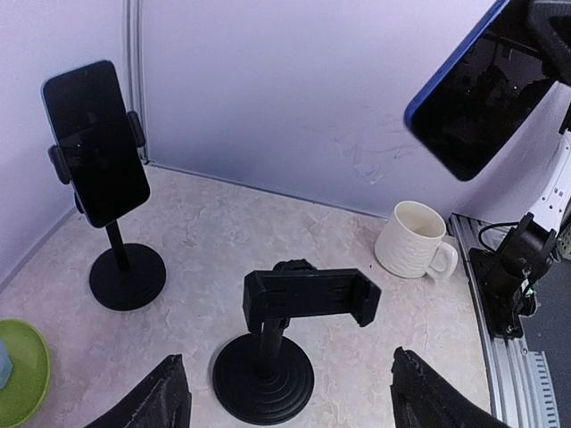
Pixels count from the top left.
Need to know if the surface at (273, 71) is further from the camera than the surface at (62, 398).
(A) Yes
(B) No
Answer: A
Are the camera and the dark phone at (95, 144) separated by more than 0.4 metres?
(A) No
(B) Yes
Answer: A
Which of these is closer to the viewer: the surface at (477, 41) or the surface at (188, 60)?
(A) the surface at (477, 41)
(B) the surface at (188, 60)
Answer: A
